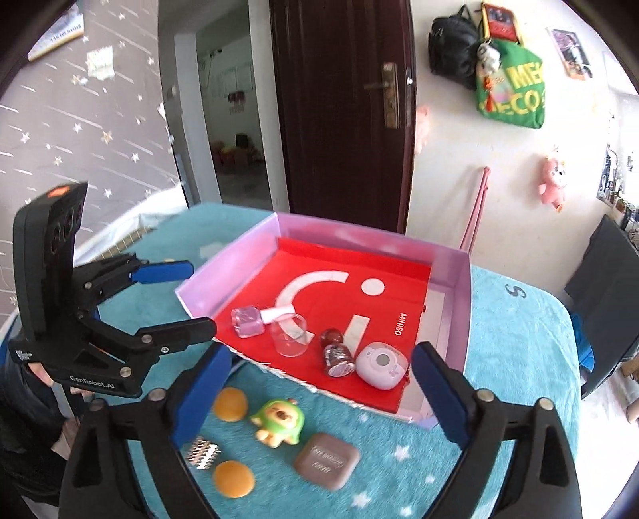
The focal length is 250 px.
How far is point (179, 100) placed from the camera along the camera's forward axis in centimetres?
149.0

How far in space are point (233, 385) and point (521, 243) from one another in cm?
140.1

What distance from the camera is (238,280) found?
358mm

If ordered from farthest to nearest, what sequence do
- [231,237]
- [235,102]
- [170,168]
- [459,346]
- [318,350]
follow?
[235,102]
[170,168]
[231,237]
[318,350]
[459,346]

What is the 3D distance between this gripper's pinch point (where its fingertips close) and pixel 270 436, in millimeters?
117

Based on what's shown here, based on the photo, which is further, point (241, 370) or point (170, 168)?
point (170, 168)

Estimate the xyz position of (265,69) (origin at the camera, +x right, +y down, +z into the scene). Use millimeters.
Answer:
(-323, -1239, 1041)

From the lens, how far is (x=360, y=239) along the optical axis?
356 millimetres

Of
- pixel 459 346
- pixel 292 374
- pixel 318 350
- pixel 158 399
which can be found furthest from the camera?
pixel 318 350

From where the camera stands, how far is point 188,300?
0.920 ft

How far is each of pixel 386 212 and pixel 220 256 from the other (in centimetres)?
86.3

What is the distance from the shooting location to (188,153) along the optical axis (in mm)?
1843

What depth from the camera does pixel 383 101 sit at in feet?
2.351

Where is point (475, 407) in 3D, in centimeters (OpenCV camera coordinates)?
(5.2, 4.3, 6.1)

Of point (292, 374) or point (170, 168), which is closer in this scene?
point (292, 374)

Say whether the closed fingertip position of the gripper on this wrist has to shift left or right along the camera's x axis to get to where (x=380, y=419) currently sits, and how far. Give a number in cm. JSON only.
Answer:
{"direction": "right", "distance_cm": 5.8}

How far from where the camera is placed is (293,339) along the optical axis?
285mm

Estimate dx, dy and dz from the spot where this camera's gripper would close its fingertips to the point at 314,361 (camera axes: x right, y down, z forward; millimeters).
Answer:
(-8, 57, 133)

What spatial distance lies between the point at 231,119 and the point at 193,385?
4984 millimetres

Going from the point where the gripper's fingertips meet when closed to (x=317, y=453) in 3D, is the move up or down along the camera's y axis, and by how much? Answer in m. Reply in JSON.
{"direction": "down", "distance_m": 0.114}

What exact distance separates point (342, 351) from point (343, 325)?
62mm

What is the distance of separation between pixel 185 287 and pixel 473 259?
4.557 ft

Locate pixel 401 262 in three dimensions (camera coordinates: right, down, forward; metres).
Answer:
(0.117, -0.021, 0.340)

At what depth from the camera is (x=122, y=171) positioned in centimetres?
51.2

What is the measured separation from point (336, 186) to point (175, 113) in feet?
6.044

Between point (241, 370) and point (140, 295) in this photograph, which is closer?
point (241, 370)

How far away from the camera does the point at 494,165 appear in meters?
0.845
